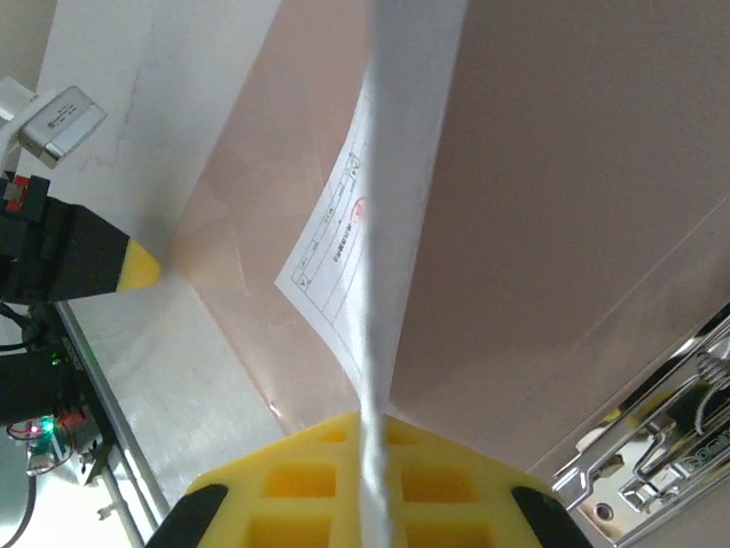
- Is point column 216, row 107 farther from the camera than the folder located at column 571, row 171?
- Yes.
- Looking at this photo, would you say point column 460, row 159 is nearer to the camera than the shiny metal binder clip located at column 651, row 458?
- No.
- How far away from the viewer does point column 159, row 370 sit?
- 33.6 centimeters.
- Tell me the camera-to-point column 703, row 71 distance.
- 14.2 centimeters.
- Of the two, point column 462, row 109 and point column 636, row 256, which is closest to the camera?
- Point column 636, row 256.
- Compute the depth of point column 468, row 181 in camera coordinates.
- 18.9 centimeters.
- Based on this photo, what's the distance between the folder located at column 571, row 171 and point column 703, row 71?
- 4.7 centimeters.
